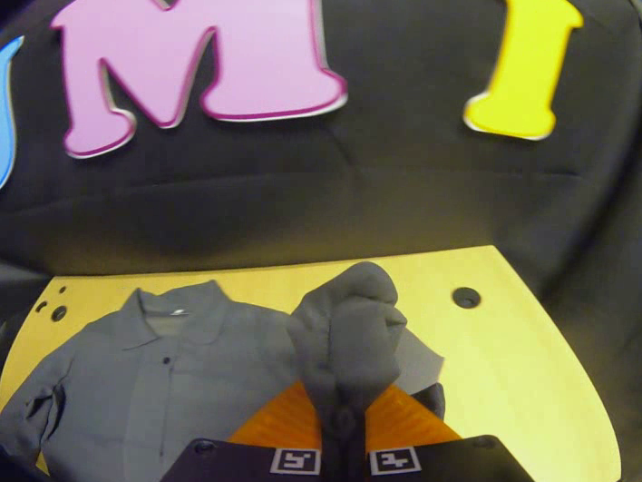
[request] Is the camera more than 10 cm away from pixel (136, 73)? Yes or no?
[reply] Yes
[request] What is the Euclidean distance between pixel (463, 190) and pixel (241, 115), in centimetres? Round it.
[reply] Approx. 35 cm
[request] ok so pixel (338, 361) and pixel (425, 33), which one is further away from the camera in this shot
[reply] Pixel (425, 33)
